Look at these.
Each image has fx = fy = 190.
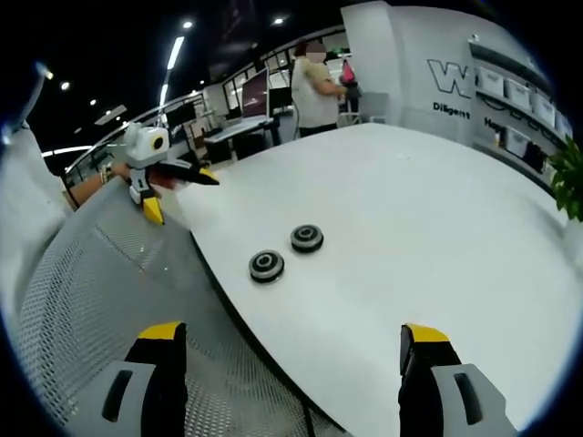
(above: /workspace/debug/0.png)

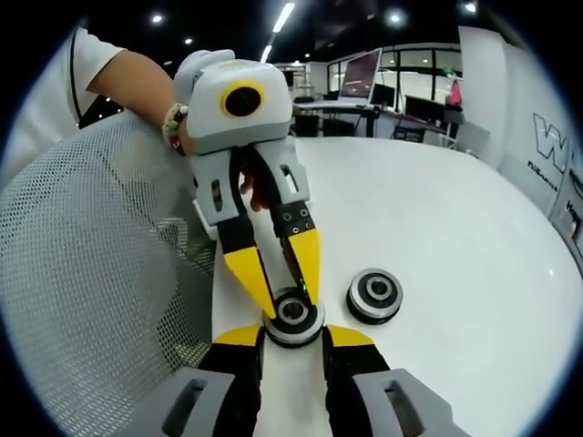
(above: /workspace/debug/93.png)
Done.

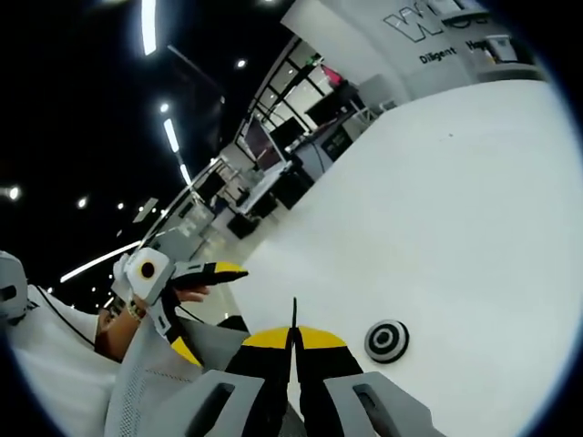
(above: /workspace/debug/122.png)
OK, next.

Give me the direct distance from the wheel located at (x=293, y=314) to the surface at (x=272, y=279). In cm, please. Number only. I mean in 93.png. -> 4.9
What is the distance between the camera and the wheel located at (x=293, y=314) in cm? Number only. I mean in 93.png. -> 12.0
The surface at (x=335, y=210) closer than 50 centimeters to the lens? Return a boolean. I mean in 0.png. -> true
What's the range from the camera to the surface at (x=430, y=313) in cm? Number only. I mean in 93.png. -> 12.3
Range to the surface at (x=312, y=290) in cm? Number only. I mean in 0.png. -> 20.7
